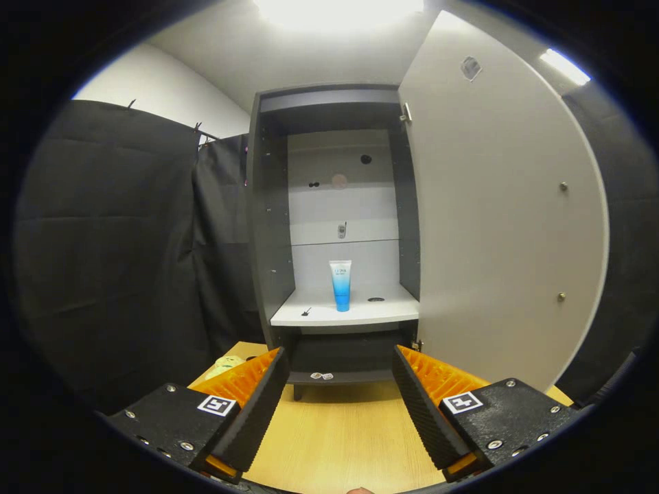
From the viewpoint of this photo, the tall dark grey cabinet seen at (269, 226) is 55.6 centimetres away.
When pixel (470, 366) and pixel (270, 99) are compared by camera distance, the farther is pixel (270, 99).
The blue-and-white squeeze tube seen at (341, 285) sits 50.5 centimetres from the camera.
Looking at pixel (375, 245) and pixel (259, 259), the one further back is pixel (375, 245).
The distance between the lens and pixel (268, 228) is 54.4 centimetres.
